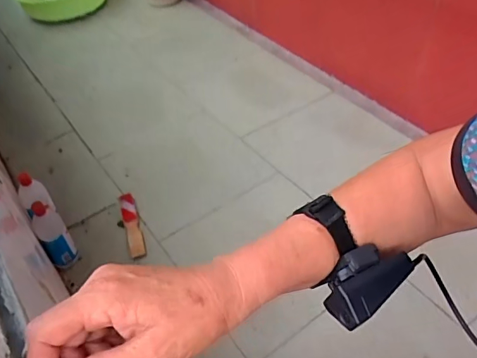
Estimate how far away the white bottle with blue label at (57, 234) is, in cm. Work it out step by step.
Edge pixels: (33, 202), (71, 265)
True span ≈ 16.9 cm
Span in pixels = sqrt((71 - 33)^2 + (265 - 202)^2) = 74 px
Focal length ≈ 450 px
Depth = focal length * true span / span in pixels = 450 * 16.9 / 74 = 102.8 cm
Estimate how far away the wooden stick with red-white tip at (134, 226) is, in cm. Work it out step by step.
Edge pixels: (123, 194), (137, 259)
True span ≈ 17.1 cm
Span in pixels = sqrt((137 - 123)^2 + (259 - 194)^2) = 66 px
Depth = focal length * true span / span in pixels = 450 * 17.1 / 66 = 116.6 cm
